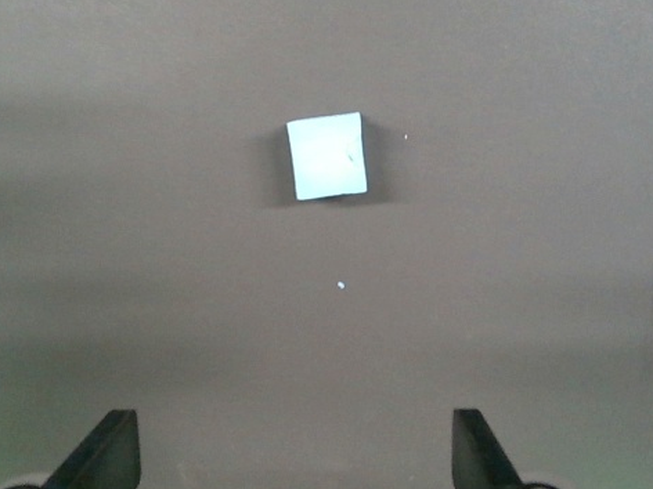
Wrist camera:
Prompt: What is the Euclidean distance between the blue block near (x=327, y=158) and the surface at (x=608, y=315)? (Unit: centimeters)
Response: The distance is about 31.4 centimeters.

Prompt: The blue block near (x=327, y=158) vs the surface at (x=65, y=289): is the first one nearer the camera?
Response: Yes.

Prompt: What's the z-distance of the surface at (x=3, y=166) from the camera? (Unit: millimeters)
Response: 487 millimeters, roughly.

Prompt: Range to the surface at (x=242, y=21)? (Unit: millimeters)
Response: The camera is 453 millimeters from the surface at (x=242, y=21).

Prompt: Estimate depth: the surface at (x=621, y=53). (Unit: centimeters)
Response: Somewhere near 45.4 centimeters.

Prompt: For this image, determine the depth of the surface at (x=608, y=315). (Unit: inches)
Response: Around 20.1 inches.

